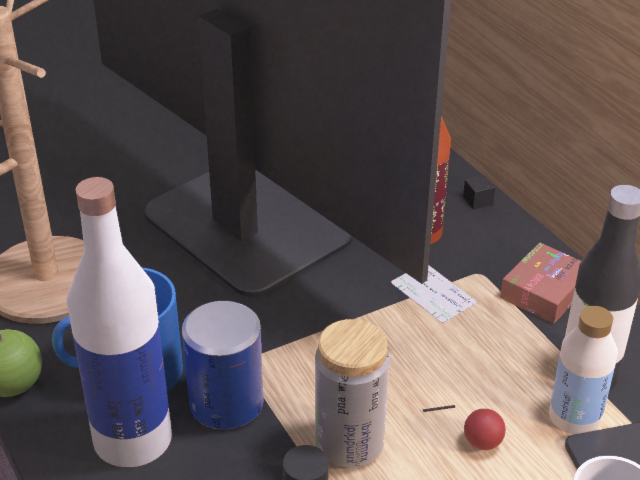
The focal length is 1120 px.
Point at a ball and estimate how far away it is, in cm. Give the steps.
Location: (484, 429)
Opposite edges: (464, 429), (505, 429)
Span in pixels = 505 - 464 = 41 px
Real span ≈ 3.8 cm
Distance from the camera = focal length · real span / span in pixels = 1120 · 3.8 / 41 = 103.8 cm
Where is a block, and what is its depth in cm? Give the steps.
Location: (479, 192)
Opposite edges: (463, 196), (494, 188)
Span in pixels = √((494 - 463)² + (196 - 188)²) = 32 px
Real span ≈ 4.0 cm
Distance from the camera = focal length · real span / span in pixels = 1120 · 4.0 / 32 = 140.0 cm
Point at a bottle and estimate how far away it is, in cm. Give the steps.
Location: (584, 373)
Opposite edges: (558, 364), (612, 375)
Span in pixels = √((612 - 558)² + (375 - 364)²) = 55 px
Real span ≈ 5.0 cm
Distance from the camera = focal length · real span / span in pixels = 1120 · 5.0 / 55 = 101.8 cm
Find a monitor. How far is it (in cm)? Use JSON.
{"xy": [294, 123], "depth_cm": 117.2}
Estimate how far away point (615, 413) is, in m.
1.121
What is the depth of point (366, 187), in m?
1.123
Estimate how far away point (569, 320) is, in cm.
111.7
